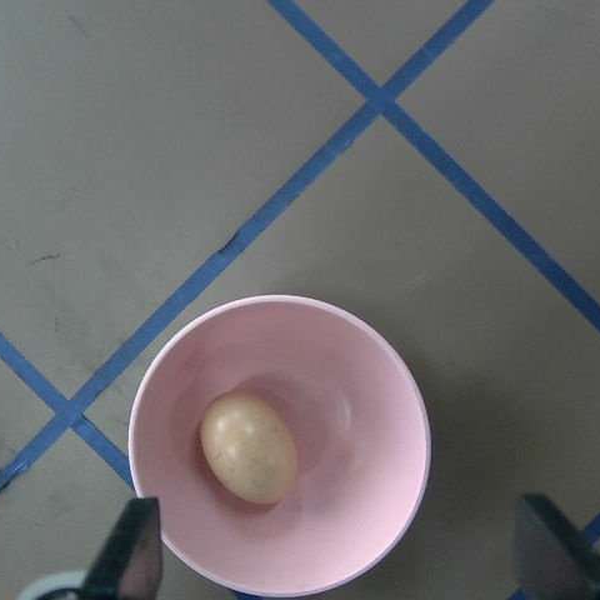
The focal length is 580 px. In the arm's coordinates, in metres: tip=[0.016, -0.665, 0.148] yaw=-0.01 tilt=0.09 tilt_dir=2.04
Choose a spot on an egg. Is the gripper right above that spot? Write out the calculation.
Egg: at (248, 440)
Where the gripper would land: (324, 403)
Error right in the picture ≈ -0.037 m
Error up in the picture ≈ -0.011 m
Picture right, in the arm's axes = (cos(yaw), sin(yaw)) = (cos(-0.01), sin(-0.01)) = (1.000, -0.010)
Picture up, in the arm's axes = (-sin(yaw), cos(yaw)) = (0.010, 1.000)
Move = error right × picture right + error up × picture up = -0.037 × (1.000, -0.010) + (-0.011) × (0.010, 1.000) = (-0.037, -0.011) m
New position = tip + move = (0.016, -0.665) + (-0.037, -0.011) = (-0.021, -0.676) m
Distance to move = √((-0.037)² + (-0.011)²) = 0.039 m
Lined up (within 0.02 m)? 0.039 ≥ 0.02, so no
